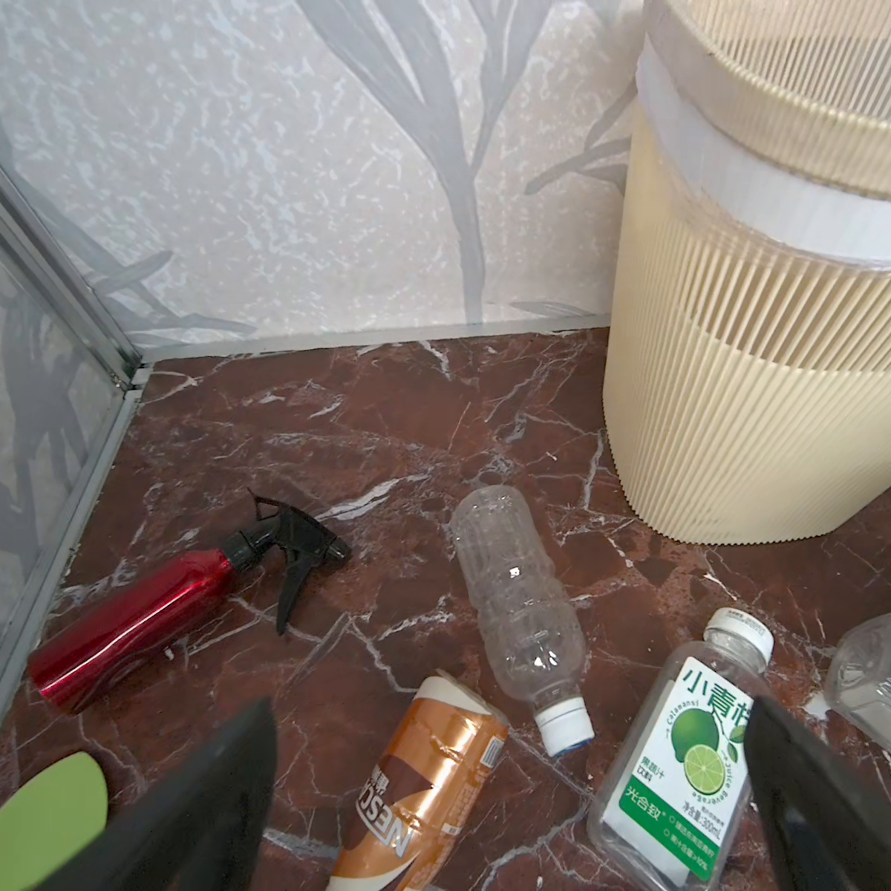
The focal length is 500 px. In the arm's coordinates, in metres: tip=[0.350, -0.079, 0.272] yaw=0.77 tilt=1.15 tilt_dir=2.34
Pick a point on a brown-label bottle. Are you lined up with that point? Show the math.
Brown-label bottle: at (424, 795)
Spot straight below the gripper: (506, 834)
Offset right in the picture: about -0.043 m
Offset up in the picture: about 0.013 m
Picture right, in the arm's axes = (cos(yaw), sin(yaw)) = (cos(0.77), sin(0.77)) = (0.718, 0.696)
Picture up, in the arm's axes = (-sin(yaw), cos(yaw)) = (-0.696, 0.718)
Move = offset right * picture right + offset up * picture up = -0.043 * (0.718, 0.696) + 0.013 * (-0.696, 0.718) = (-0.040, -0.021) m
Goal = tip + move = (0.350, -0.079) + (-0.040, -0.021) = (0.310, -0.100) m
Distance to move = sqrt((-0.040)^2 + (-0.021)^2) = 0.045 m
Lined up (within 0.02 m)? 0.045 >= 0.02, so no
